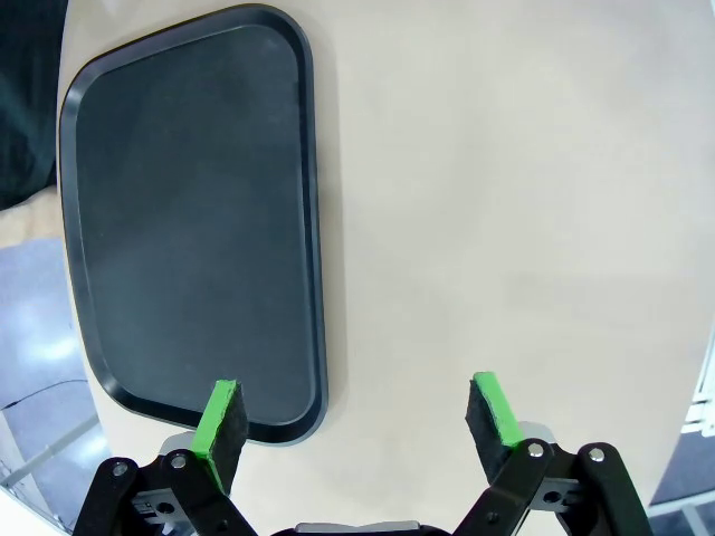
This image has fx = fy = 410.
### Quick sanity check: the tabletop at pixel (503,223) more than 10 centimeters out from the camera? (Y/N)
Y

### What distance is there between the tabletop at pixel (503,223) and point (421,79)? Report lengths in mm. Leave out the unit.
108

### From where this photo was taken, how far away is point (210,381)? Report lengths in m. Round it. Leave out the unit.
0.33

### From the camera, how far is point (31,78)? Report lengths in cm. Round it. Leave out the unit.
30

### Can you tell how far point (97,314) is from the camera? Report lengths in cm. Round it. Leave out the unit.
35

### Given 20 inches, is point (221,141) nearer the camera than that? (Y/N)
Y

